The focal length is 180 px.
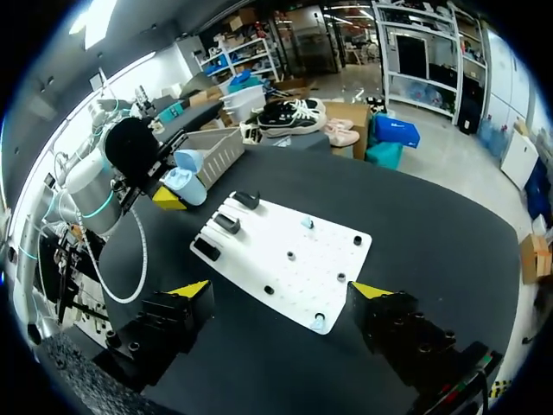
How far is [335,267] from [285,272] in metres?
0.07

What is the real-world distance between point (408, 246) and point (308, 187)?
21.8 centimetres

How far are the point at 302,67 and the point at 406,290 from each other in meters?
4.39

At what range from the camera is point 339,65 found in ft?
11.19

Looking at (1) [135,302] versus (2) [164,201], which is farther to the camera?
(1) [135,302]

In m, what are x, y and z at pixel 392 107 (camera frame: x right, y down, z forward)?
(1.674, -1.633, 1.974)

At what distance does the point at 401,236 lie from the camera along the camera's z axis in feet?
0.79

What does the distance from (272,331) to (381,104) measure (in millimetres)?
1690

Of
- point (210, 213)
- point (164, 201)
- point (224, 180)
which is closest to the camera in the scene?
point (164, 201)

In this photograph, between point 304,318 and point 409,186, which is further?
point 409,186

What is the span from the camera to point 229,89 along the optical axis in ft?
6.98

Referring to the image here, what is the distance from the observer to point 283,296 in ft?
0.77

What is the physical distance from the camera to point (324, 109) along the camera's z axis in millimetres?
753

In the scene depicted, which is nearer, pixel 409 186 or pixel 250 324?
pixel 250 324

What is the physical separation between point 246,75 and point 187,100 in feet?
3.19

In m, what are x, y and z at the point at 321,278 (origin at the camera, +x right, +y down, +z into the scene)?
(0.057, 0.084, 0.235)

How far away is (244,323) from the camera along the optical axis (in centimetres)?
23.0

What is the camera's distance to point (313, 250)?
265mm

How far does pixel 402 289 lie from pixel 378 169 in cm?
24.6

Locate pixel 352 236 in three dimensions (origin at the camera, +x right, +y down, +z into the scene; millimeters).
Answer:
(109, 29, 259)

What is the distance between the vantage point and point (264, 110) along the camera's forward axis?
745mm

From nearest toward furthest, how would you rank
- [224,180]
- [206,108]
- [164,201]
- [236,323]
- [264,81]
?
1. [164,201]
2. [236,323]
3. [224,180]
4. [206,108]
5. [264,81]

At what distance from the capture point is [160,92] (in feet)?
9.81
